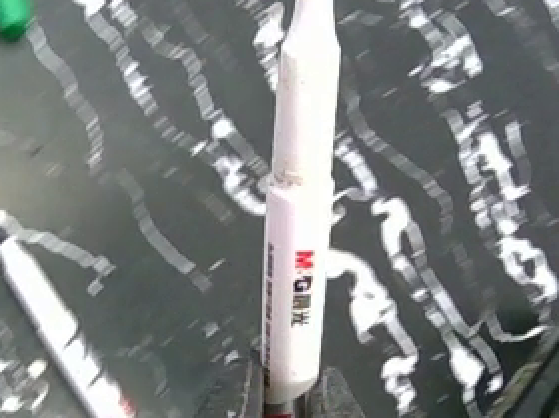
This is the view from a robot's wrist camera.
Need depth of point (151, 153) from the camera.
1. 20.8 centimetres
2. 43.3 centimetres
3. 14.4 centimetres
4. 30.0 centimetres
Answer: 4
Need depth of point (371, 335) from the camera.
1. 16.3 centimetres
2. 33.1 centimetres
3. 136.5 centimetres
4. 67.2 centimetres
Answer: 2
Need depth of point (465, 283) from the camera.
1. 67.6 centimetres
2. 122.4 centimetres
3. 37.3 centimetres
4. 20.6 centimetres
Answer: 3
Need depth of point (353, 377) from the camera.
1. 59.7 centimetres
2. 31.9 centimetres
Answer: 2
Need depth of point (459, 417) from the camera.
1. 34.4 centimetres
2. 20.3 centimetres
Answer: 1
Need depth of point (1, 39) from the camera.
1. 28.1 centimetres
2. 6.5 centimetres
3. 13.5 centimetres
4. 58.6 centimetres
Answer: 1
